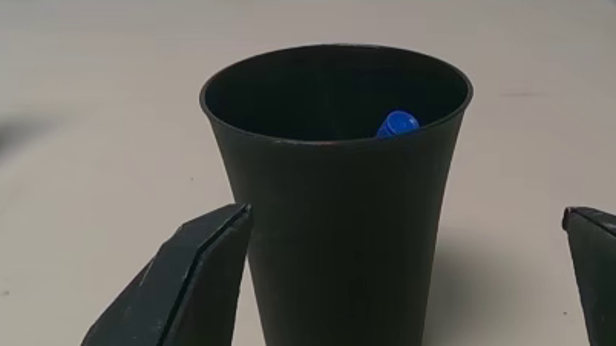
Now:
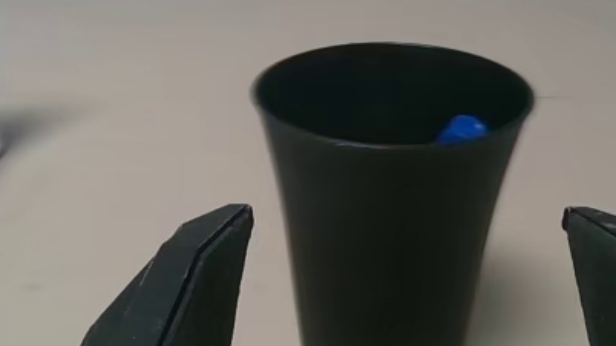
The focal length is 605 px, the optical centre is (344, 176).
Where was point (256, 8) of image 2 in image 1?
[238, 15]
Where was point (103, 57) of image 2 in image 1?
[84, 67]
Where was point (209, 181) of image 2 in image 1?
[184, 185]
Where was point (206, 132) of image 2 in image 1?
[183, 137]
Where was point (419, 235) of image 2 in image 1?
[362, 226]
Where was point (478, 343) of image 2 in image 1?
[441, 334]
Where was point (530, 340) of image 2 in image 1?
[492, 330]
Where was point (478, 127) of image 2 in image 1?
[412, 122]
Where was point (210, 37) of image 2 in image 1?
[191, 45]
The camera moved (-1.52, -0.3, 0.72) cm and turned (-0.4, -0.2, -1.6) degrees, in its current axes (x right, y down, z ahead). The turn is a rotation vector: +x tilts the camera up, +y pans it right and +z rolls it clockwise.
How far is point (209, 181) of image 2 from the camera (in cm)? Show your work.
Same point in image 1: (184, 185)
Lens distortion: small
Without the rotation = (184, 185) rotated by (0.4, 0.2, 1.6) degrees = (186, 176)
Shift in x = 186 - 209 = -23 px
Pixels from centre = 186 - 344 = -158 px
Depth = (focal length · move right - pixels from centre · move ahead) / shift = (605 · (-1.52) - (-158) · 0.72) / (-23) = (-919.6 - (-113.76)) / (-23) = -805.84 / (-23) = 35.0 cm
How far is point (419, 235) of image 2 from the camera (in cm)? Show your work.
Same point in image 1: (362, 226)
Lens distortion: small
Without the rotation = (362, 226) rotated by (0.4, 0.2, 1.6) degrees = (363, 222)
Shift in x = 363 - 419 = -56 px
Pixels from centre = 363 - 344 = 19 px
Depth = (focal length · move right - pixels from centre · move ahead) / shift = (605 · (-1.52) - 19 · 0.72) / (-56) = (-919.6 - 13.68) / (-56) = -933.28 / (-56) = 16.7 cm
